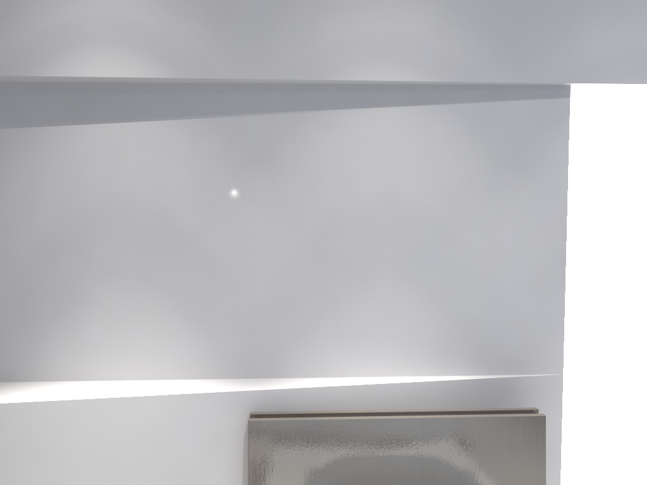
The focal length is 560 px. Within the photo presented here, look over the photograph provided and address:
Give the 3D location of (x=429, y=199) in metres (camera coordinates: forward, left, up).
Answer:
(2.10, -0.40, 0.16)

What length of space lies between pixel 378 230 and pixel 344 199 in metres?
0.18

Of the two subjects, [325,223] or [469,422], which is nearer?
[469,422]

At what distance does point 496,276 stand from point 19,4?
1950 mm

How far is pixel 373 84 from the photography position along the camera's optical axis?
2066 millimetres

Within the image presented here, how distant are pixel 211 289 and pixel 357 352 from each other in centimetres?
60

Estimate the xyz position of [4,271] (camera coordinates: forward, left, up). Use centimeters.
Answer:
(206, 117, -11)

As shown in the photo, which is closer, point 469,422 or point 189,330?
point 469,422

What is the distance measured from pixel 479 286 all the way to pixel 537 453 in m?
0.61

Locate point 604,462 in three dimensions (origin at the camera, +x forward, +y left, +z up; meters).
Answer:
(3.39, -1.70, -1.33)

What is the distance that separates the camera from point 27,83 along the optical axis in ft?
6.63

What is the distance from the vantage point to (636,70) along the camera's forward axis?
2077 mm

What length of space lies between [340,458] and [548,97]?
1.51 meters

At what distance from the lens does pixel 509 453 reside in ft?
6.37

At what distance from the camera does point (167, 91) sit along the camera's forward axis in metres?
2.04

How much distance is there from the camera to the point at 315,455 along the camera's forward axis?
1916 millimetres

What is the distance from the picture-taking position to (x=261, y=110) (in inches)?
81.0

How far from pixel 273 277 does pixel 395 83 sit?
0.85m

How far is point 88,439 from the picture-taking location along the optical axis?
1.91 metres

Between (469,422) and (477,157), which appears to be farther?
(477,157)

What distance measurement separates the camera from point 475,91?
208 centimetres
